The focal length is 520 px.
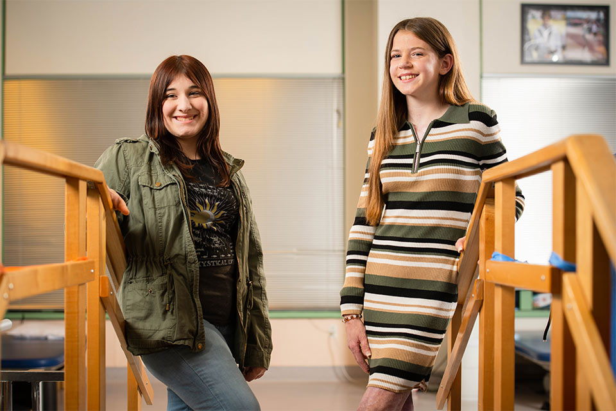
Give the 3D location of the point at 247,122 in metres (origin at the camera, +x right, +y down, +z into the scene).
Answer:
(-0.47, -0.65, 4.04)

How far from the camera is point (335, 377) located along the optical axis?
12.8ft

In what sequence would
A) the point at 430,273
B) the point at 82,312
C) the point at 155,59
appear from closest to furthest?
the point at 82,312, the point at 430,273, the point at 155,59

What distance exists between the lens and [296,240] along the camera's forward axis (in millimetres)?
4039

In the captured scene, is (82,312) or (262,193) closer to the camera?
(82,312)

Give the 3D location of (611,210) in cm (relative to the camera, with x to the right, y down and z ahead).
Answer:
(43, 1, 74)

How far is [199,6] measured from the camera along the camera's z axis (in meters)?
3.98

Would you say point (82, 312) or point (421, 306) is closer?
point (82, 312)

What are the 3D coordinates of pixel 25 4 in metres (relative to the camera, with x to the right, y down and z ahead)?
(-2.16, -1.54, 3.97)

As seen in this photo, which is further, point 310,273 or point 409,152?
point 310,273

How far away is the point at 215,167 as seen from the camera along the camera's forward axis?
1.62 meters

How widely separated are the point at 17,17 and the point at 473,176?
394 cm

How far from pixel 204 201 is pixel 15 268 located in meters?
0.64

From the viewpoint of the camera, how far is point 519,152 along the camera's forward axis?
3871 millimetres

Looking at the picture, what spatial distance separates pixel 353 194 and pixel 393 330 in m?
2.56

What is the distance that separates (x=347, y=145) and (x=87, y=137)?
6.59 ft

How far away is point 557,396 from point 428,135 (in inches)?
31.0

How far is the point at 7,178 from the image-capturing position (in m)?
4.00

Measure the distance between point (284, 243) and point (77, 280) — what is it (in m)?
2.92

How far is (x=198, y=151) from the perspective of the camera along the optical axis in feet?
5.32

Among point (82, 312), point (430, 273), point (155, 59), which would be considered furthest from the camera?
point (155, 59)

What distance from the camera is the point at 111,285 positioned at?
1359 millimetres

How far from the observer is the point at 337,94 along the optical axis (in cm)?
405
